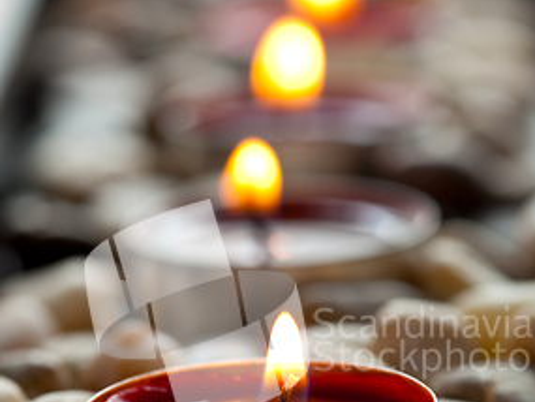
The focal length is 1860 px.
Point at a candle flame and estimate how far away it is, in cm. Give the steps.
Location: (288, 64)
Edges: (282, 106), (295, 19)
Apparent span = √((295 - 282)² + (106 - 19)²) = 88 px
Real span ≈ 1.6 cm
Distance = focal length · real span / apparent span = 1860 · 1.6 / 88 = 33.8 cm
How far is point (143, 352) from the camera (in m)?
0.231
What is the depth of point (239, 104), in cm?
35.8
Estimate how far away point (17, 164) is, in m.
0.349
